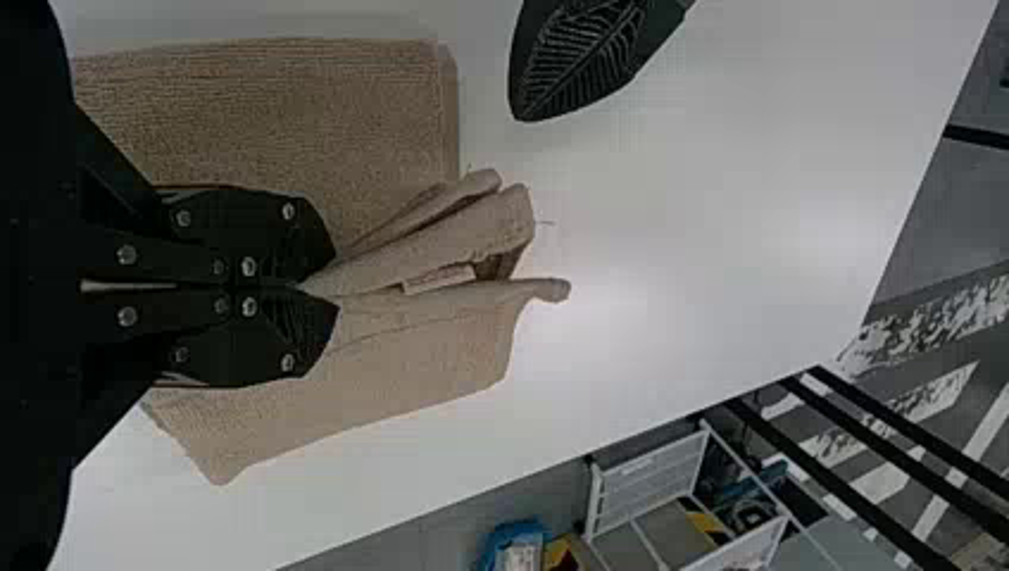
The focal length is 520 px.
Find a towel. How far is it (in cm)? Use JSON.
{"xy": [310, 117], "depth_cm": 25.5}
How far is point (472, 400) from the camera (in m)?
0.393
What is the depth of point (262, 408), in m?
0.294
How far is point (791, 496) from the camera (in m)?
2.321
